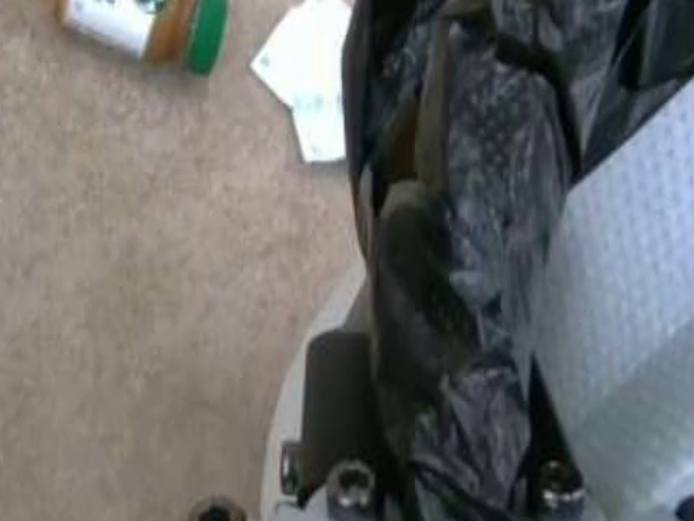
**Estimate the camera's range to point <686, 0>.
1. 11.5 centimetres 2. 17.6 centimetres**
1. 11.5 centimetres

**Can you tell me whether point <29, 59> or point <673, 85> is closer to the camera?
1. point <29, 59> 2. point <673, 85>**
2. point <673, 85>

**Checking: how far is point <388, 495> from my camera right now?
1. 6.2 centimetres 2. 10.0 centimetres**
2. 10.0 centimetres

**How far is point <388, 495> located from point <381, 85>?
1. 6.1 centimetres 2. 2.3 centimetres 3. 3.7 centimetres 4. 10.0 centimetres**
1. 6.1 centimetres

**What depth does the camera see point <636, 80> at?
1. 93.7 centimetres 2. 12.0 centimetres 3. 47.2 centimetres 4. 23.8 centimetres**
2. 12.0 centimetres

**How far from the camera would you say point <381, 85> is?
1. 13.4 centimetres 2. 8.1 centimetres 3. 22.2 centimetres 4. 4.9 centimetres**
1. 13.4 centimetres

